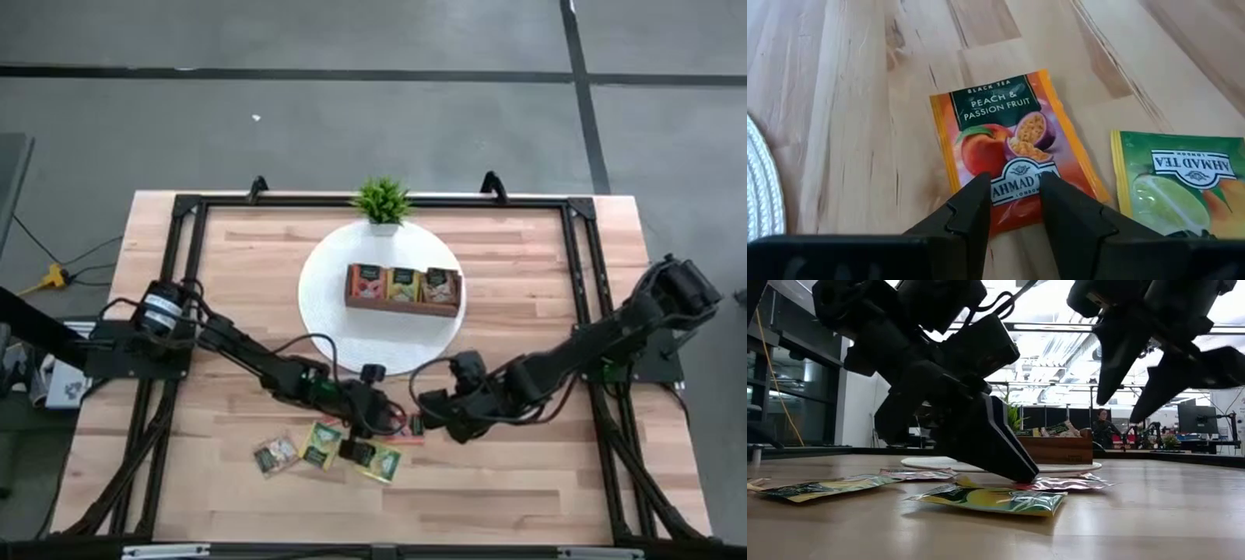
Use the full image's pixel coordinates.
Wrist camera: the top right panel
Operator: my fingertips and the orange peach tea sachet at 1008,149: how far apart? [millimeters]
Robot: Distance is 23 millimeters.
